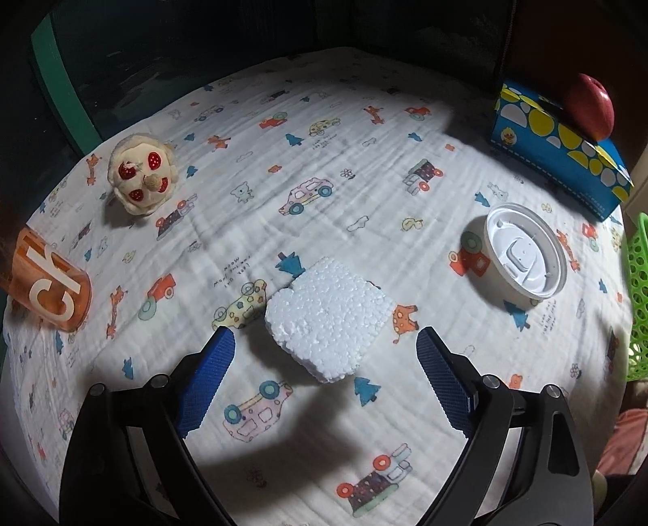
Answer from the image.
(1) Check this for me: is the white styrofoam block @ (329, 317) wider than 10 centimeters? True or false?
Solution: false
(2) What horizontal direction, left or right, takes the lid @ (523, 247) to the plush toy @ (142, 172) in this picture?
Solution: left
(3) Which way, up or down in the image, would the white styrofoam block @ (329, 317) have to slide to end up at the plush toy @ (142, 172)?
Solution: up
